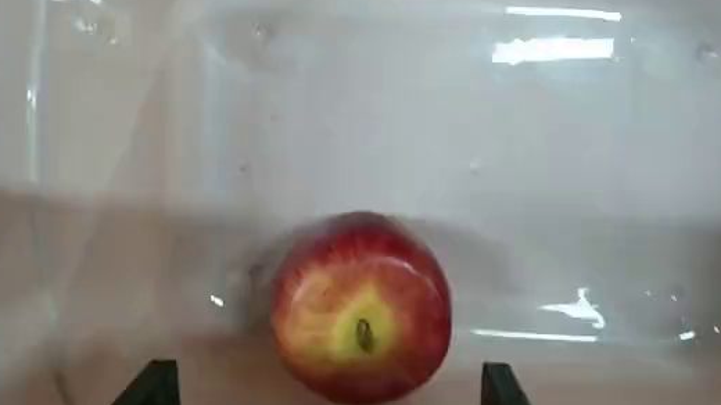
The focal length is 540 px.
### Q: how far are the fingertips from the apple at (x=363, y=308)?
4.7 cm

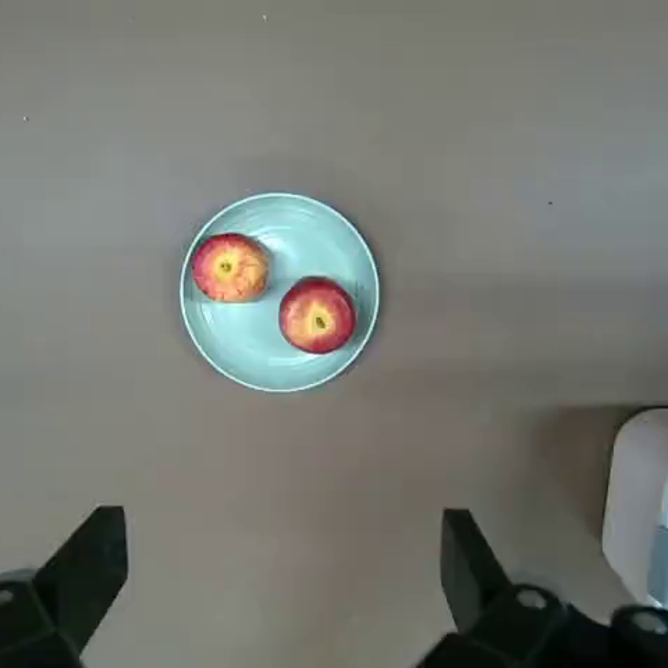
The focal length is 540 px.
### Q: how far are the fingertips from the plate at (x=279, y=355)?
41.6 cm

